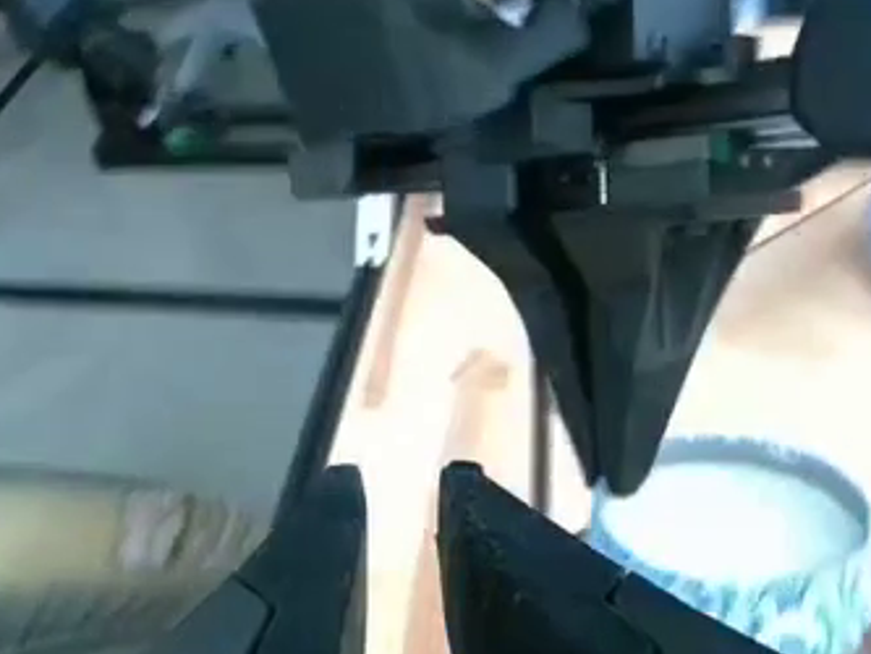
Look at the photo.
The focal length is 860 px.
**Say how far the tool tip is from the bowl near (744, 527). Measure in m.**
0.119 m

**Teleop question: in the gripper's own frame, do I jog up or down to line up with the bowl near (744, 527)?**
down

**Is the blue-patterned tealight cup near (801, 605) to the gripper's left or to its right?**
right

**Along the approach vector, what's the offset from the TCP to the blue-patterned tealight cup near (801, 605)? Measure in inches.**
1.9 in

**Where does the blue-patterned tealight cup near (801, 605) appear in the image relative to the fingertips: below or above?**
below

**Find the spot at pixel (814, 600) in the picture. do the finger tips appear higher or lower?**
higher

